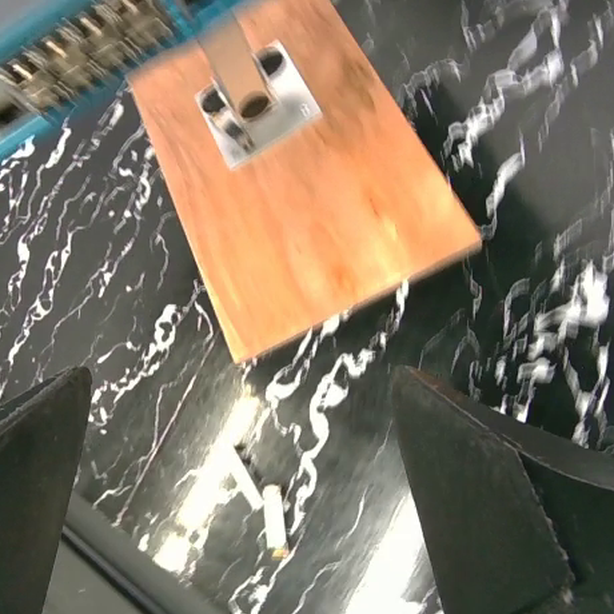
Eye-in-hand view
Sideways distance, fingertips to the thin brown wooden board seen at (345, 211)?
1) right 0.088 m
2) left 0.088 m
1
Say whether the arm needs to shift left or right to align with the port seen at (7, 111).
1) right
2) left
2
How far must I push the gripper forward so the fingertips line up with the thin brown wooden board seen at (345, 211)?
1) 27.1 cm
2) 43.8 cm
1
